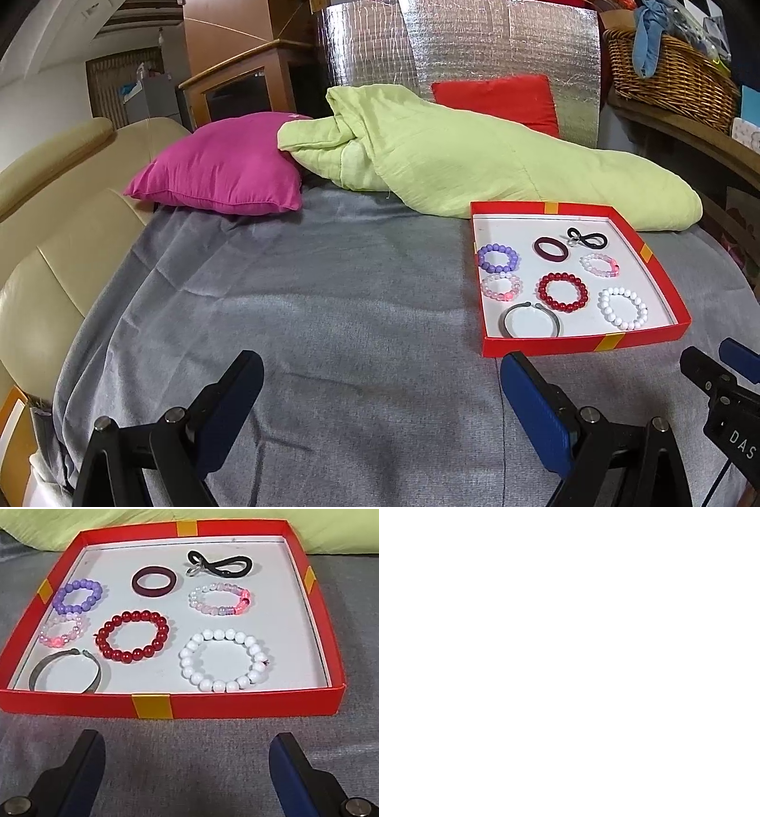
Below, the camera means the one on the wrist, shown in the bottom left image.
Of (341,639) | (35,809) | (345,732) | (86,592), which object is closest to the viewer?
(35,809)

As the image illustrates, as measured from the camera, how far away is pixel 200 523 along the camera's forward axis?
410 millimetres

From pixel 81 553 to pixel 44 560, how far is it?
65 mm

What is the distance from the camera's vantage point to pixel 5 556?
0.485 m

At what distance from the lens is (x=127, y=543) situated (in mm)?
428

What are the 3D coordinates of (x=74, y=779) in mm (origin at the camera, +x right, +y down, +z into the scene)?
(-30, 31, 88)

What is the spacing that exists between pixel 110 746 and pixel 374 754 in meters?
0.180

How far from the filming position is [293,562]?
0.368 m

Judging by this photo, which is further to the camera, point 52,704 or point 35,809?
point 52,704

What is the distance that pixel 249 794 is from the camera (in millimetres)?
203

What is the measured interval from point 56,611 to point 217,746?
0.736 ft

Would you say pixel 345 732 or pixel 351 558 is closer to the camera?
pixel 345 732

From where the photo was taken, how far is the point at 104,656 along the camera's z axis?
29.0 centimetres

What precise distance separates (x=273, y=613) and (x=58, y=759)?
0.218 metres

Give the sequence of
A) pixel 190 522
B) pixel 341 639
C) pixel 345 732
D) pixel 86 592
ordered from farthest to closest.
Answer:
pixel 190 522 → pixel 86 592 → pixel 341 639 → pixel 345 732

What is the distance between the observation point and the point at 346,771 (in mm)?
207

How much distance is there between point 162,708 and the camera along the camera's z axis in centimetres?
23.7

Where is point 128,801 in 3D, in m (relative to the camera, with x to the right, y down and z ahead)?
(-0.037, 0.085, 0.204)

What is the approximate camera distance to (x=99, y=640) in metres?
0.299

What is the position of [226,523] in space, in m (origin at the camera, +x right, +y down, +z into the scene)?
(0.046, -0.168, 0.407)

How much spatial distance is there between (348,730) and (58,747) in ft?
0.668

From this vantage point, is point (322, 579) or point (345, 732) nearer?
point (345, 732)

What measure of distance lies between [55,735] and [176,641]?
0.125 m
